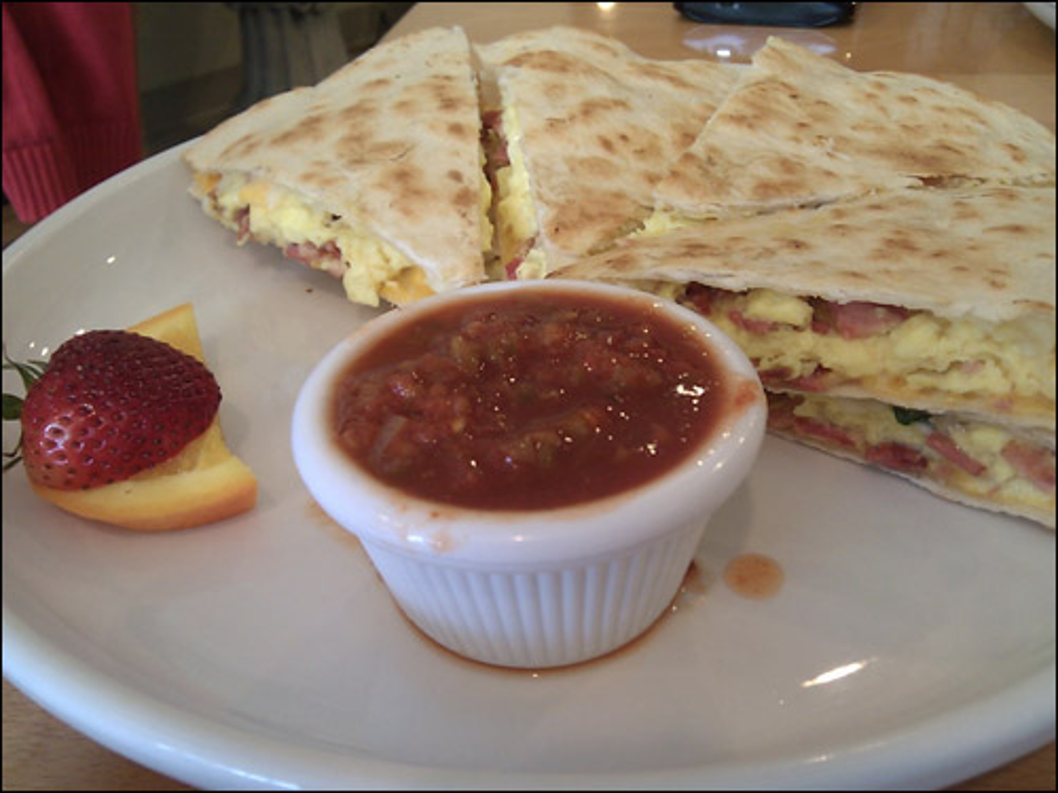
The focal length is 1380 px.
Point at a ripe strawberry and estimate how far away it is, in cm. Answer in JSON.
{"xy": [113, 409], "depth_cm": 23.1}
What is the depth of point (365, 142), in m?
0.296
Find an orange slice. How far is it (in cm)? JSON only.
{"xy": [180, 474], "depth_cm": 23.9}
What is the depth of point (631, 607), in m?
0.213
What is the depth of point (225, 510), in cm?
24.0
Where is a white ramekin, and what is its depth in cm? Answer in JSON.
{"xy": [534, 548], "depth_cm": 19.2}
